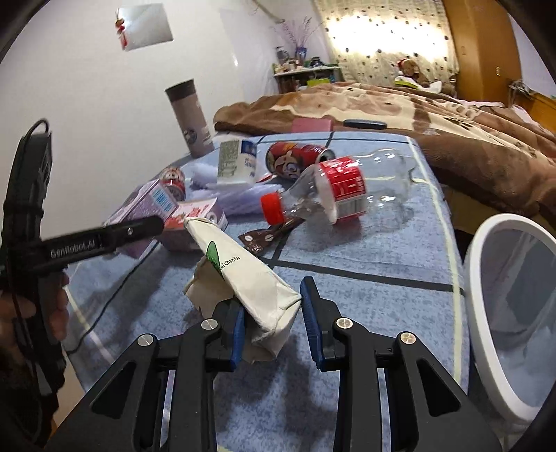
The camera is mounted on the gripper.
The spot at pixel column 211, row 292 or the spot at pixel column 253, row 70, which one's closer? The spot at pixel column 211, row 292 is nearer the lens.
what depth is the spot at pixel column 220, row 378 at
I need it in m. It's roughly 0.114 m from the lens.
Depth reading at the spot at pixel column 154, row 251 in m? Roughly 0.235 m from the viewpoint.
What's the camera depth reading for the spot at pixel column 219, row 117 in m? 0.738 m from the camera.
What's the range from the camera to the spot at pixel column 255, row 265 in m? Estimated at 0.110 m.
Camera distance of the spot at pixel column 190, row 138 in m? The depth is 0.452 m.
